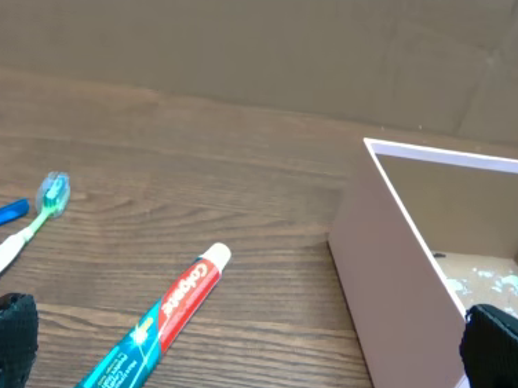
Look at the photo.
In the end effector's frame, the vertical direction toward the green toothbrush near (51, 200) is down.
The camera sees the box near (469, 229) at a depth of 15.4 inches.
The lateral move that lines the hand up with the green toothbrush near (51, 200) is 6.0 inches left.
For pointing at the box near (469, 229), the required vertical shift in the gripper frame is down.
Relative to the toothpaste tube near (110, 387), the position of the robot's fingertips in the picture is higher.
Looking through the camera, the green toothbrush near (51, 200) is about 13.7 inches away.
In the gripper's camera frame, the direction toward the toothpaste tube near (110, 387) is down.
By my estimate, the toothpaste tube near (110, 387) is 9.3 inches from the camera.
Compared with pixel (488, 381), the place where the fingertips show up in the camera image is higher.
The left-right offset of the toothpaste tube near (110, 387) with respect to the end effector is 2.9 inches left.
